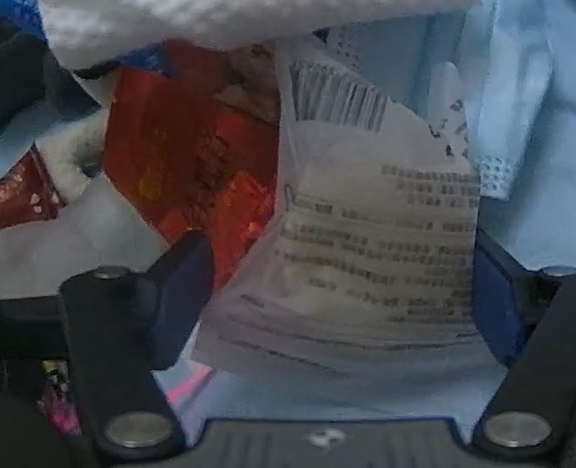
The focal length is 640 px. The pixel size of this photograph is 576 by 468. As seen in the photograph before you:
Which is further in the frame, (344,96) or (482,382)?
(482,382)

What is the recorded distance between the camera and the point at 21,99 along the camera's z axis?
0.938 ft

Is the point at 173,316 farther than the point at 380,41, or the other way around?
the point at 380,41

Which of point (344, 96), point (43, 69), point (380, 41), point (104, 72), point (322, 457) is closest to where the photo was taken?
point (322, 457)

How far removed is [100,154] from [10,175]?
0.039 m

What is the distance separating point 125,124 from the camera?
0.197m

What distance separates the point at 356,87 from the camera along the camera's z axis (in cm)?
12.9

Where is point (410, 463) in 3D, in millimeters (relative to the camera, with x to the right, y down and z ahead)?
(11, 22, 57)

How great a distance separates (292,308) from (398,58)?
0.229 ft

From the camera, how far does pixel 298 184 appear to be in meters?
0.126

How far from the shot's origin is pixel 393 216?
4.93 inches

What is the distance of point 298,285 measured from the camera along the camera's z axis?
13.1cm

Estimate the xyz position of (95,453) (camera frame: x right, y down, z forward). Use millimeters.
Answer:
(-19, 23, 61)

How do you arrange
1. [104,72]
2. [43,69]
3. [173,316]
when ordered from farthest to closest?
1. [43,69]
2. [104,72]
3. [173,316]

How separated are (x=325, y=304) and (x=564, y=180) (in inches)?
3.80

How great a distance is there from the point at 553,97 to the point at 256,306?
5.01 inches

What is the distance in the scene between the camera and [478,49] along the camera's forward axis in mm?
178

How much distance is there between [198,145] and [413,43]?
0.234 feet

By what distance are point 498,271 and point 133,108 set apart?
127 millimetres

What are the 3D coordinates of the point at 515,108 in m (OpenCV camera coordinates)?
(0.065, -0.035, 0.174)

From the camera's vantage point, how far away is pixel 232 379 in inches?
7.59

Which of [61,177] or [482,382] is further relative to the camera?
[61,177]

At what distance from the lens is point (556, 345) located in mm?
75
